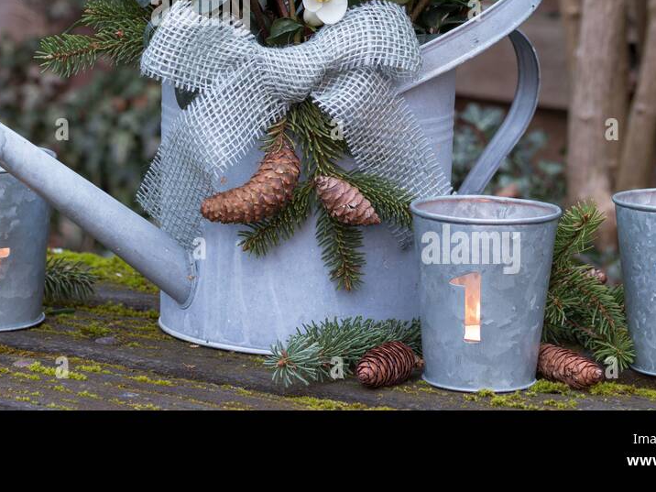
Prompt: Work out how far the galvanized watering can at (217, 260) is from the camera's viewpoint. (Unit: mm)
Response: 1091 millimetres

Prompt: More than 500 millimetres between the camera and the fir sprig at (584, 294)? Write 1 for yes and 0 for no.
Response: 1

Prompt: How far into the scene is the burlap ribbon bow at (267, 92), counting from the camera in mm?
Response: 1034 millimetres

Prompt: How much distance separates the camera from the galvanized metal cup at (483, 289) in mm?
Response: 1000 millimetres

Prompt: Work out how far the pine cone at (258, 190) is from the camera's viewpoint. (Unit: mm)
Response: 1023 millimetres

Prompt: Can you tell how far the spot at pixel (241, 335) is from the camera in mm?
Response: 1089 millimetres

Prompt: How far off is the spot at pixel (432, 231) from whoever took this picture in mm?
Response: 1001 millimetres

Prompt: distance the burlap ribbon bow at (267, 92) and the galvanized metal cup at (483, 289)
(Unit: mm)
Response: 153 millimetres

